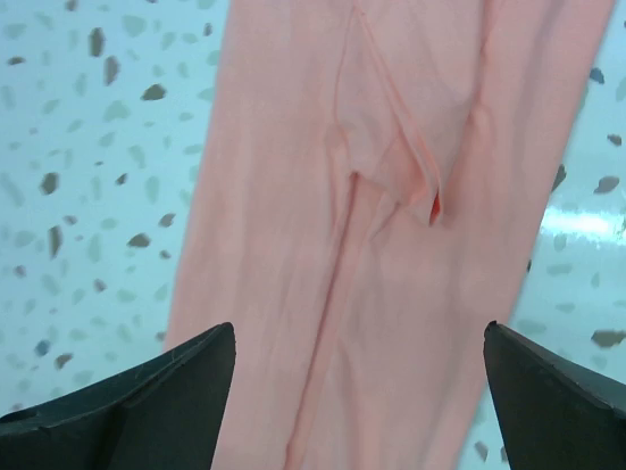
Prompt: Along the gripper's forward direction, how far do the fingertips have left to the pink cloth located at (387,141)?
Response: 149 millimetres

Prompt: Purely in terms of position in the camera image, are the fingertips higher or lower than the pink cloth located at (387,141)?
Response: lower

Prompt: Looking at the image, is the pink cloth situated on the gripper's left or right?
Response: right

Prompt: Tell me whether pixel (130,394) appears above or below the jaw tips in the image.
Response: below

